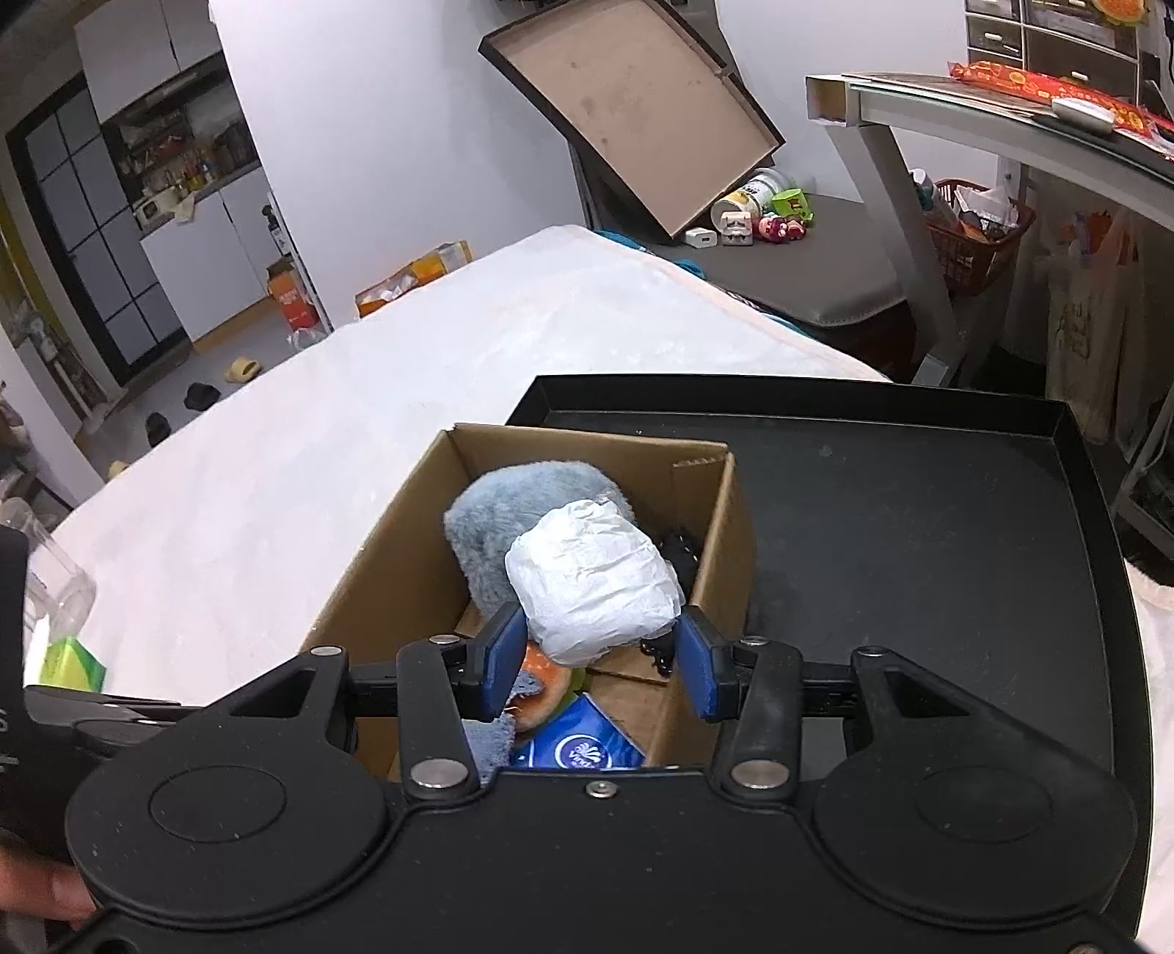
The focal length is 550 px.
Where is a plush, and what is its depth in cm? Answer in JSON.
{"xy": [503, 505], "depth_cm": 22.0}
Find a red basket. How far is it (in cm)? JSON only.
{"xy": [972, 263], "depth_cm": 44.2}
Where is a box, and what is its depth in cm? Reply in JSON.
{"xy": [405, 591], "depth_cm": 24.6}
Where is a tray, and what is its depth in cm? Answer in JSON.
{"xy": [935, 525], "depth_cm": 28.0}
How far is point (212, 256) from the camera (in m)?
1.894
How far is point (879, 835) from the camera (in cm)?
4.2
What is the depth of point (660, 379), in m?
0.376
